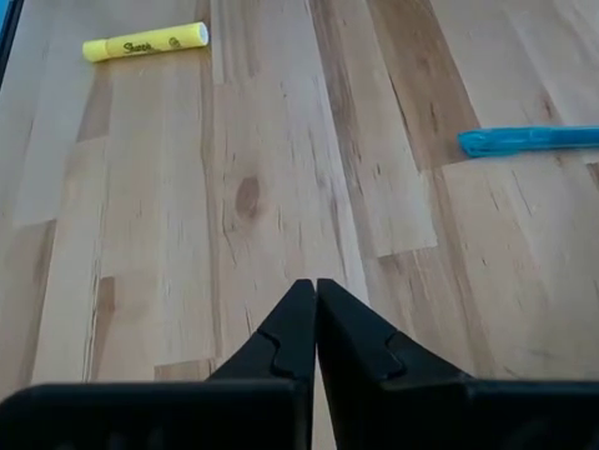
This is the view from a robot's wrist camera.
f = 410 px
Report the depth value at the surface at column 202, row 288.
25.0 cm.

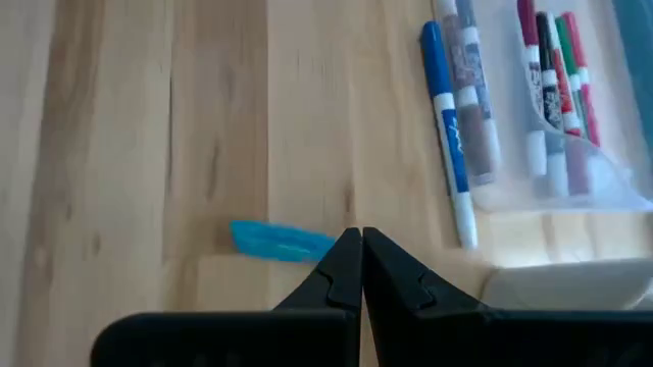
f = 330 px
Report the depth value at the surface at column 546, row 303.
15.0 cm.

